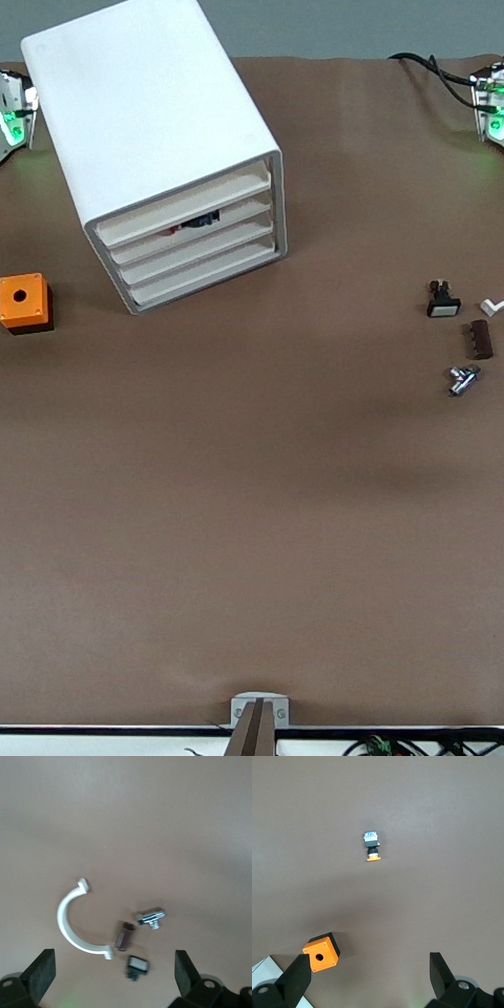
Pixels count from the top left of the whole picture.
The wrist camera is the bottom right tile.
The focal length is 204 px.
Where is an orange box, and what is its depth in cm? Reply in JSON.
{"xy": [322, 953], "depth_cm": 55.9}
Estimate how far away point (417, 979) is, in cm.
64.6
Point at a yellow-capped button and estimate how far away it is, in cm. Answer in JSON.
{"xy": [371, 845], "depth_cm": 53.6}
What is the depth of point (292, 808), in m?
0.542
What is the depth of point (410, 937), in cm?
61.7
